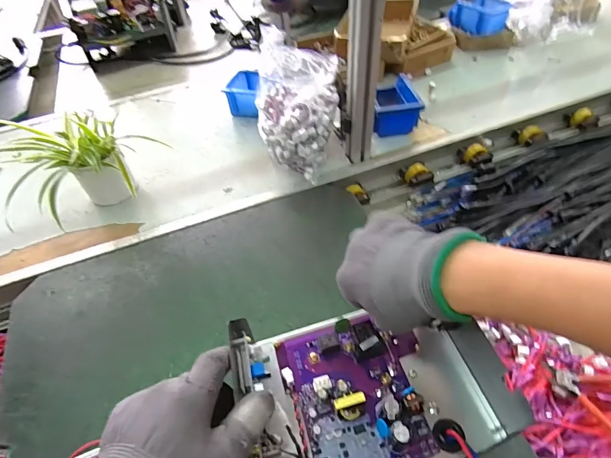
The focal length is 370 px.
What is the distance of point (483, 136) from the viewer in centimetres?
83.3

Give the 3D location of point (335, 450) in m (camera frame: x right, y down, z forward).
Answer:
(0.025, 0.180, 0.297)

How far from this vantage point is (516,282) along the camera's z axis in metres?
0.214

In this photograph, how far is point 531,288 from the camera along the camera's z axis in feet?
0.692

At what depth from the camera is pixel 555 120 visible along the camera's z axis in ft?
2.788

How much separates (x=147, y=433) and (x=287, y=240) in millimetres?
420

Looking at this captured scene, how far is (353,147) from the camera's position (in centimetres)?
72.1

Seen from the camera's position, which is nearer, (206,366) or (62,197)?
(206,366)

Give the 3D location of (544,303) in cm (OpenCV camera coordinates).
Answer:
(13.4, 4.2, 20.6)

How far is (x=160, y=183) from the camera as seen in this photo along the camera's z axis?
0.747m

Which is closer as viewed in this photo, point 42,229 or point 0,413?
point 0,413

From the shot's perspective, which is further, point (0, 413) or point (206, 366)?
point (0, 413)

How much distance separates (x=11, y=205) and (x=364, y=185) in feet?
2.115

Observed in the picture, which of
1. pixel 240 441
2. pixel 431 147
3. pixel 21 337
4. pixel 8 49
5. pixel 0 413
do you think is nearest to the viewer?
pixel 240 441

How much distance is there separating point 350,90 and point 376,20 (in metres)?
0.118

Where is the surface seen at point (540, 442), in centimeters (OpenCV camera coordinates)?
(28.8, 26.1, 44.9)

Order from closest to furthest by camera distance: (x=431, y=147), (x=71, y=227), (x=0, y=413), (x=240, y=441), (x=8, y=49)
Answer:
(x=240, y=441) < (x=0, y=413) < (x=71, y=227) < (x=431, y=147) < (x=8, y=49)

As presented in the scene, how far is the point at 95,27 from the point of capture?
1.030 metres

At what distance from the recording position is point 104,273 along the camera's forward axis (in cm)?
61.1

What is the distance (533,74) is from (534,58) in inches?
1.68

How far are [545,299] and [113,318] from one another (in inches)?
22.25

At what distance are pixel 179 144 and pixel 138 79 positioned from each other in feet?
1.471

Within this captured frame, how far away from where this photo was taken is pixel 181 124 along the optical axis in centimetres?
86.5
